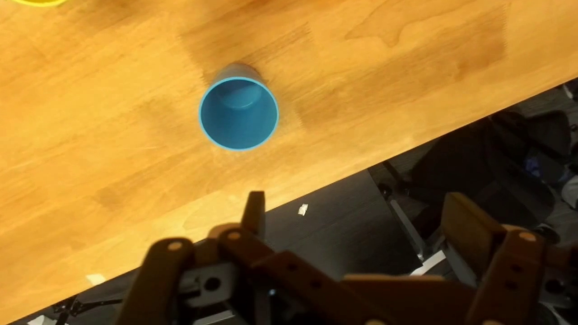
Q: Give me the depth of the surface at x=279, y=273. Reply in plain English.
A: The depth is 0.089 meters.
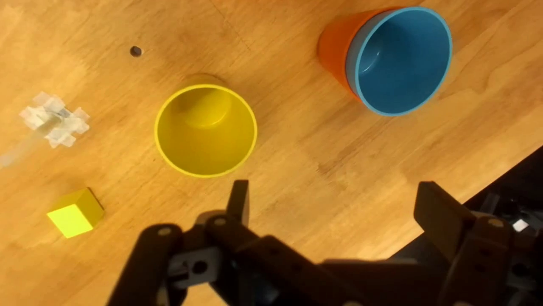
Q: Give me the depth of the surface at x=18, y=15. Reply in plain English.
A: The depth is 0.246 meters.
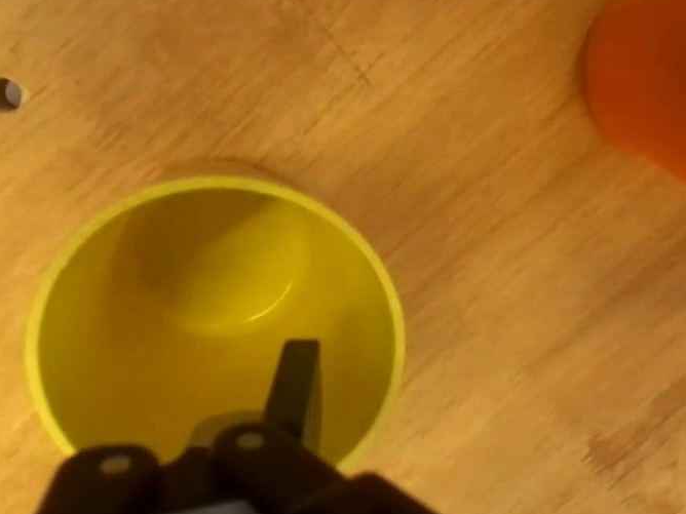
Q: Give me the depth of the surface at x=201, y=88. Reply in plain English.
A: The depth is 0.222 meters.
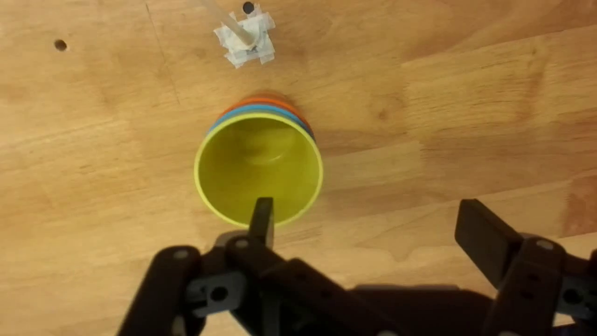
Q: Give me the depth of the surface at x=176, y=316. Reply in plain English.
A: The depth is 0.084 meters.
